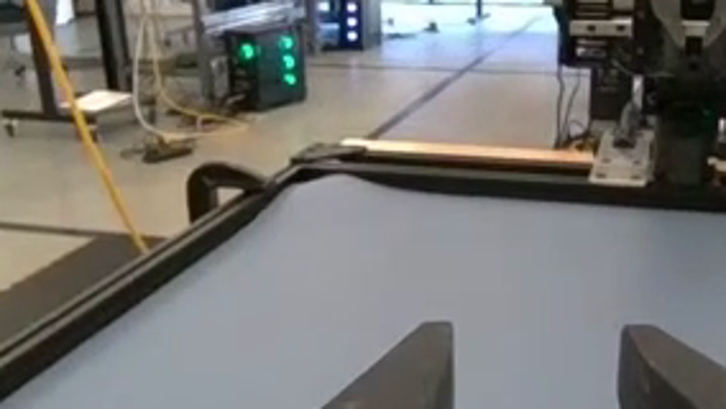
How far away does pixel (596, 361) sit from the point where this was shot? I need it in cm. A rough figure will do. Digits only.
47
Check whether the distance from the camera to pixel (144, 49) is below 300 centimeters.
no
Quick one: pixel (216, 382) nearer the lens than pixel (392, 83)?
yes
